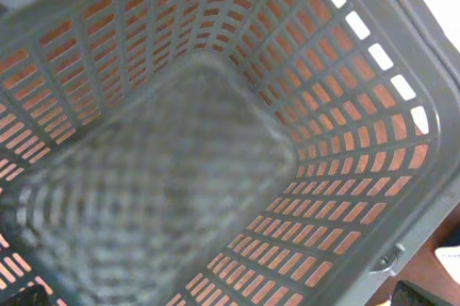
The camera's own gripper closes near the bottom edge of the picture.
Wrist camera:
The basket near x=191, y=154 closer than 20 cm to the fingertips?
No.
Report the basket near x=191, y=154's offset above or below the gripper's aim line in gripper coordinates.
Down: 10.3 cm.
